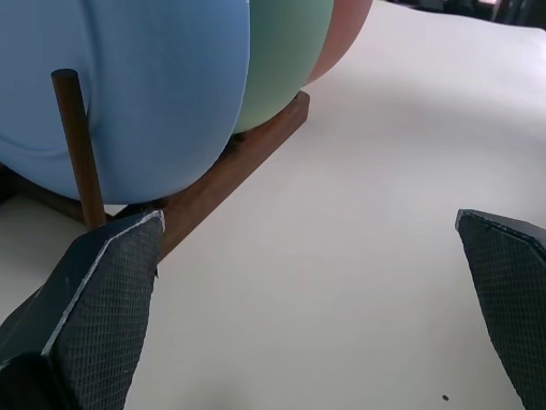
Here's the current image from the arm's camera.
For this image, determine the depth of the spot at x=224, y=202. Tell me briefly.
The spot at x=224, y=202 lies at roughly 0.256 m from the camera.
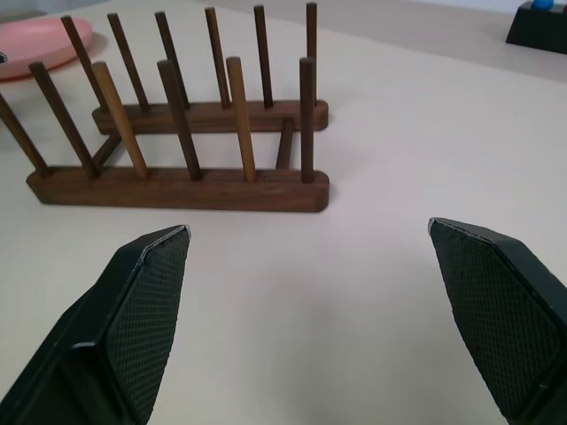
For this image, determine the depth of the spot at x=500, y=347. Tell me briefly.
The spot at x=500, y=347 lies at roughly 0.071 m from the camera.
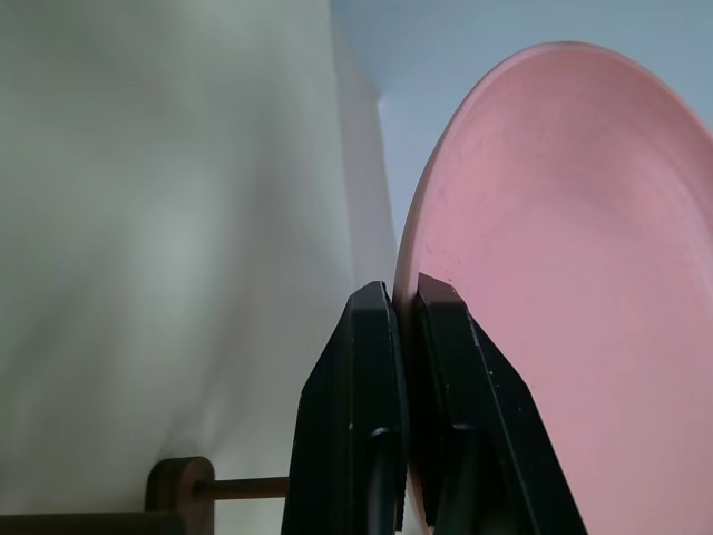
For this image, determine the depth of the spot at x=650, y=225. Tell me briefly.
The spot at x=650, y=225 lies at roughly 0.172 m from the camera.
